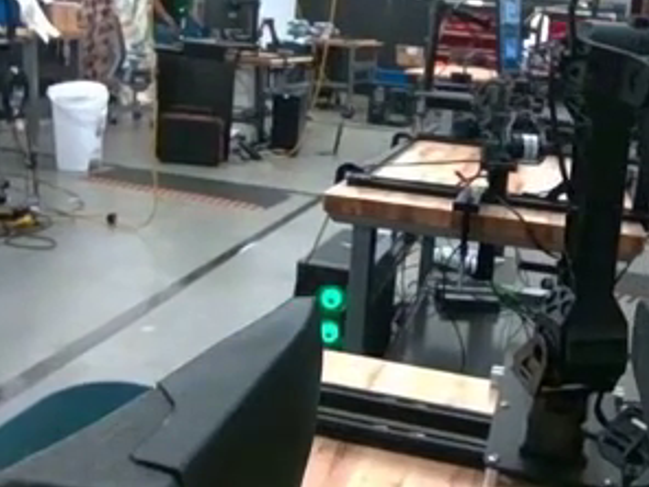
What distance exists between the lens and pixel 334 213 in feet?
5.762

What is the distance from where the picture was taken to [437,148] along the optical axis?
87.65 inches

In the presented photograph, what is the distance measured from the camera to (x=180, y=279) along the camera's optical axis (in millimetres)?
3526

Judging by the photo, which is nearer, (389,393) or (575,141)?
(575,141)

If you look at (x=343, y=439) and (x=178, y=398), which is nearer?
(x=178, y=398)

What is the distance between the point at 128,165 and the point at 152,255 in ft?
6.120

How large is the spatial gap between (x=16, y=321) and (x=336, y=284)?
4.975ft

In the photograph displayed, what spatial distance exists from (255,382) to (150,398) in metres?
0.010

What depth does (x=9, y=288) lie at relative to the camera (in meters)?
3.344

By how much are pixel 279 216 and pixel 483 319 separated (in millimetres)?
2125

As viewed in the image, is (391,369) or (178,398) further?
(391,369)

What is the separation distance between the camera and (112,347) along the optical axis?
2.838 metres

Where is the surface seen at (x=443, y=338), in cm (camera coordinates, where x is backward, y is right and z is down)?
(-262.9, 44.9, 35.4)

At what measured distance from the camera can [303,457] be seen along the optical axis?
96mm

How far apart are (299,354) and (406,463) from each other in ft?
2.052

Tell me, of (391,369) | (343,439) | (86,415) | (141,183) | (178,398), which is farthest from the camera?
(141,183)

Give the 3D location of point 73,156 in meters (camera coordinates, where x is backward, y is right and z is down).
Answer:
(-5.165, -1.716, -0.608)

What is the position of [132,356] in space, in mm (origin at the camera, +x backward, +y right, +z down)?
(-2783, -701, 417)

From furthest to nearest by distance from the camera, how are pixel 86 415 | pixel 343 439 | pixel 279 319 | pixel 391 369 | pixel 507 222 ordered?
pixel 507 222 → pixel 391 369 → pixel 343 439 → pixel 86 415 → pixel 279 319

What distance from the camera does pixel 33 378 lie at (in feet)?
8.561

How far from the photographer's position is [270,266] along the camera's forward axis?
3736mm

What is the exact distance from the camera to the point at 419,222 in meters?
1.698

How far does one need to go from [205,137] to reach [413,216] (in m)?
3.907
